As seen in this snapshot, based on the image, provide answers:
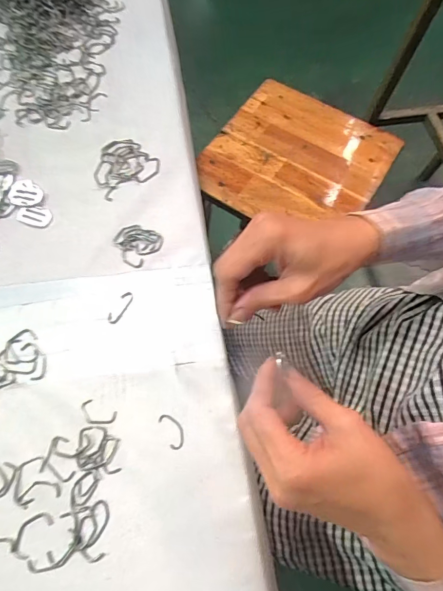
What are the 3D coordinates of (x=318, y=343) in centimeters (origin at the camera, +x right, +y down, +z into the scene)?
(12.4, 6.1, 49.0)

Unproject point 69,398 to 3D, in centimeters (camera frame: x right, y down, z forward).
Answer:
(-13.9, 9.4, 34.7)

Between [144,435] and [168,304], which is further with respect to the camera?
[168,304]

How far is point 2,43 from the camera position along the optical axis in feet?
1.700

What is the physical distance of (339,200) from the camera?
25.01 inches

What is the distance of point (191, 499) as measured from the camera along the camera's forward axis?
0.322m

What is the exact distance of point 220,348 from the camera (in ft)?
1.229

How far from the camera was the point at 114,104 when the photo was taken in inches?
19.25

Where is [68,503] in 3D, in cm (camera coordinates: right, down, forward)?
(-12.7, 17.2, 31.5)

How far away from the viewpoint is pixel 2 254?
1.305 feet

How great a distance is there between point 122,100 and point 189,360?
0.355 m

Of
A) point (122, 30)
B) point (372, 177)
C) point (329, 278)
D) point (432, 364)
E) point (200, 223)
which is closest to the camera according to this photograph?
point (329, 278)

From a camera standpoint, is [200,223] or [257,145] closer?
[200,223]

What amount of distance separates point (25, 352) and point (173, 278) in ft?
0.519

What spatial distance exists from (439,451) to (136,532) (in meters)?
0.247

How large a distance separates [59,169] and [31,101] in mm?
116

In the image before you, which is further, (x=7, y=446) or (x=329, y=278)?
(x=7, y=446)

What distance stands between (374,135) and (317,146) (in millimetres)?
113

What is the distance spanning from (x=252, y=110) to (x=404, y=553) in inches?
27.61

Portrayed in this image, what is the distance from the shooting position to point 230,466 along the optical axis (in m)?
0.331

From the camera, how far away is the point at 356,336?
0.434 metres

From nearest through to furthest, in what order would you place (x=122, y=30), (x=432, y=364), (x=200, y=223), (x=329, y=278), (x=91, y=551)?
(x=329, y=278)
(x=91, y=551)
(x=432, y=364)
(x=200, y=223)
(x=122, y=30)

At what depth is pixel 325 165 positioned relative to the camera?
666 mm
